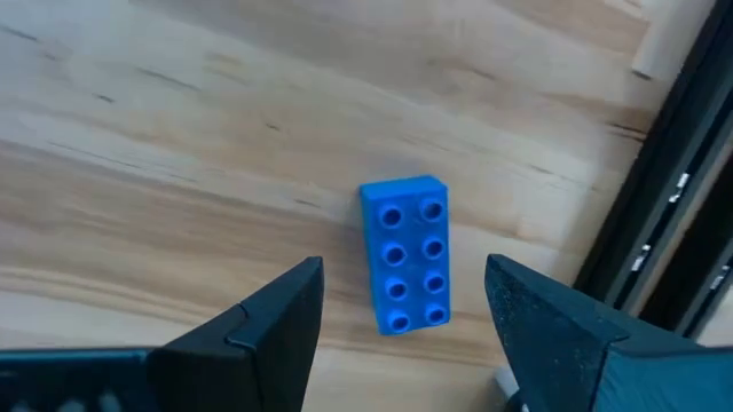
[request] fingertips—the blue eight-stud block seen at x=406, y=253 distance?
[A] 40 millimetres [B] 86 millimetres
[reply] A
